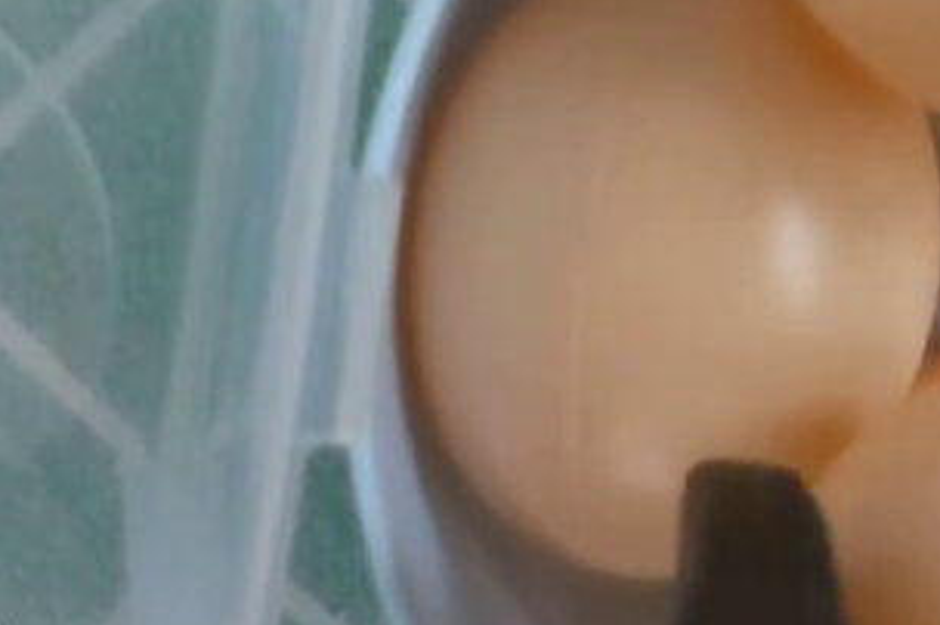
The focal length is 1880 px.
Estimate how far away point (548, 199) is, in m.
0.129
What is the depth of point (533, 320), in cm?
13.0
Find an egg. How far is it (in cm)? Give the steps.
Location: (672, 255)
Edges: (467, 65), (837, 443)
Size in pixels = √((837 - 467)² + (443 - 65)²) = 529 px
Actual size ≈ 3.8 cm
Depth = focal length · actual size / size in pixels = 1880 · 3.8 / 529 = 13.5 cm
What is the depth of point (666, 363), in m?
0.127
